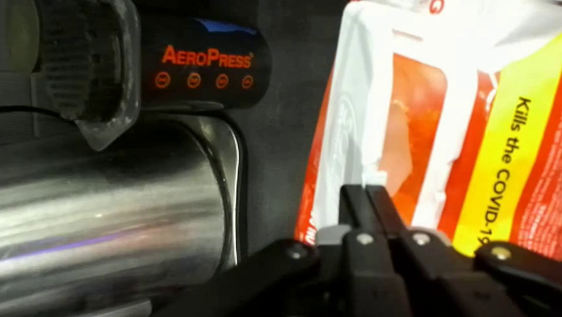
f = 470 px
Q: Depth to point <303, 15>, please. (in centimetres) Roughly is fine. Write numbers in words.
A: thirty-two centimetres
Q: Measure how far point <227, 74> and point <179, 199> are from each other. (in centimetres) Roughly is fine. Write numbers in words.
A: ten centimetres
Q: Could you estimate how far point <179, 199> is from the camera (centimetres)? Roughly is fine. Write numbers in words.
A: thirty-five centimetres
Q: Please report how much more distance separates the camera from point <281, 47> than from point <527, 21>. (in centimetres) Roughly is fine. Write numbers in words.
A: sixteen centimetres
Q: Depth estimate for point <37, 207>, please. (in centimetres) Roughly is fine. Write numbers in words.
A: twenty-nine centimetres
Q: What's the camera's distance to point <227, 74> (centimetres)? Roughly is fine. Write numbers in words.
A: thirty-two centimetres
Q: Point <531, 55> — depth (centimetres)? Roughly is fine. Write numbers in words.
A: eighteen centimetres
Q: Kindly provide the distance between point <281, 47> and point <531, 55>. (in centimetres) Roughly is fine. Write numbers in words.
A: nineteen centimetres
